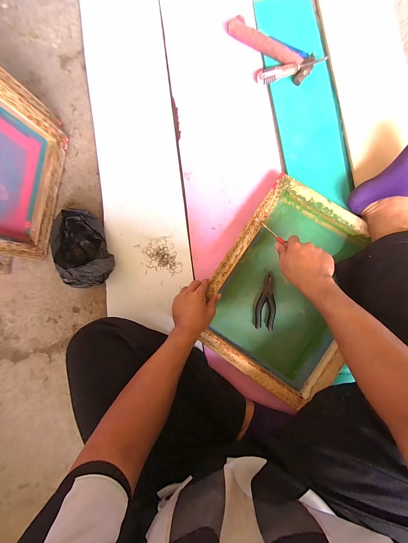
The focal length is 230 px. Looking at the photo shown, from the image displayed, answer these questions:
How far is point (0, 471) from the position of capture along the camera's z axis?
0.589m

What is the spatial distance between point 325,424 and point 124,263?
1.876ft

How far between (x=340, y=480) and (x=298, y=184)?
1.932 feet

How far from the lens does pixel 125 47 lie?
64.7 cm

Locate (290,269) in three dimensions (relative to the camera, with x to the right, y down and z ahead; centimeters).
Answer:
(17.7, -0.3, 46.1)

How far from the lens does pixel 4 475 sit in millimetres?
590

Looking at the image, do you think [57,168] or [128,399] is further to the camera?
[57,168]

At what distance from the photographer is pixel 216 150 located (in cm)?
63.7

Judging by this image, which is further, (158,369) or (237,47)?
(237,47)

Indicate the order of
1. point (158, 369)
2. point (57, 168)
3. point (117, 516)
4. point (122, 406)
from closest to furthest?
point (117, 516) < point (122, 406) < point (158, 369) < point (57, 168)

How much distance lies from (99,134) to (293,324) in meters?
0.742

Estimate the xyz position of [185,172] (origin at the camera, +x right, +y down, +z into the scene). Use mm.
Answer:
(-51, -272, 625)

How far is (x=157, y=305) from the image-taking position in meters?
0.601

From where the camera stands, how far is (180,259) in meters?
0.611

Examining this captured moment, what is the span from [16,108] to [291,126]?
2.188 ft

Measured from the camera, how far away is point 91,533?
0.723 ft

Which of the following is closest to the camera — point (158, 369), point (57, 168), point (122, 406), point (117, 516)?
point (117, 516)

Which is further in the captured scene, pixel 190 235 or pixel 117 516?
pixel 190 235

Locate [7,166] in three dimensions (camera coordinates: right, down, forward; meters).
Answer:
(-0.466, -0.249, 0.538)

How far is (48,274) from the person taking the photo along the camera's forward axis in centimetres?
64.8

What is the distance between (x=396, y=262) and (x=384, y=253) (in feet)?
0.103

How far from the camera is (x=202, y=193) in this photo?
24.29 inches

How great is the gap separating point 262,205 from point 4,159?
62.4cm
